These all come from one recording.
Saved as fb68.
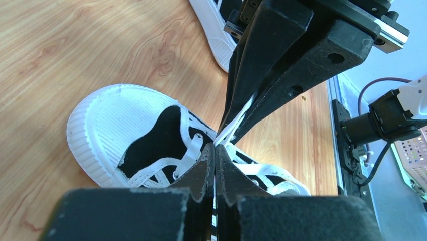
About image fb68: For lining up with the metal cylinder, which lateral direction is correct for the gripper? Right.
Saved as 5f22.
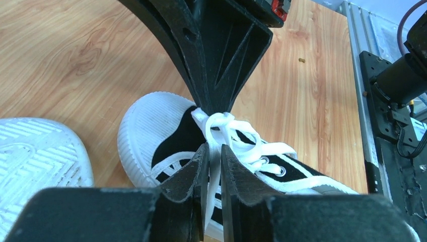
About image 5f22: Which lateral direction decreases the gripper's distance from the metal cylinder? Right.
